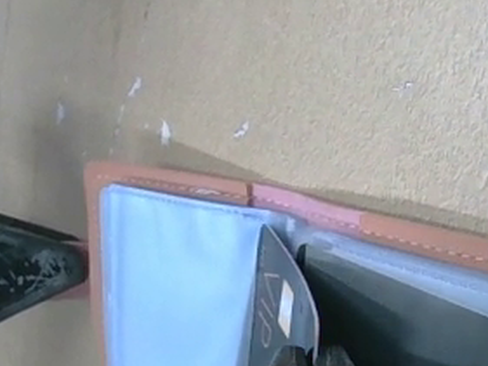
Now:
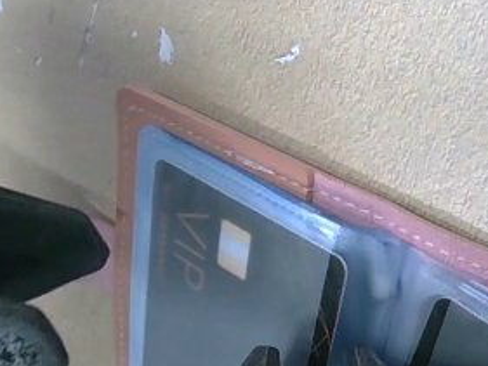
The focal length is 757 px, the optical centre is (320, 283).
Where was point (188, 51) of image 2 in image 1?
[179, 134]
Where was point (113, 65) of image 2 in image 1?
[132, 151]
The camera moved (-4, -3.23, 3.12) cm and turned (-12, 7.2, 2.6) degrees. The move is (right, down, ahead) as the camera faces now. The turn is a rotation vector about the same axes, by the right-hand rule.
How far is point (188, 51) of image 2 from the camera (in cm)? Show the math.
In image 1: (179, 134)
Lens distortion: small
Without the rotation = (179, 134) rotated by (12, -7.2, -2.6) degrees = (53, -39)
Disparity in x = 53 - 188 = -135 px
Pixels from centre = 53 - 320 = -267 px
Depth = (focal length · move right - pixels from centre · move ahead) / disparity = (757 · (-4) - (-267) · 3.12) / (-135) = (-3028 - (-833.04)) / (-135) = -2194.96 / (-135) = 16.3 cm
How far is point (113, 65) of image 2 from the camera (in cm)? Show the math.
In image 1: (132, 151)
Lens distortion: small
Without the rotation = (132, 151) rotated by (12, -7.2, -2.6) degrees = (1, -19)
Disparity in x = 1 - 113 = -112 px
Pixels from centre = 1 - 320 = -319 px
Depth = (focal length · move right - pixels from centre · move ahead) / disparity = (757 · (-4) - (-319) · 3.12) / (-112) = (-3028 - (-995.28)) / (-112) = -2032.72 / (-112) = 18.1 cm
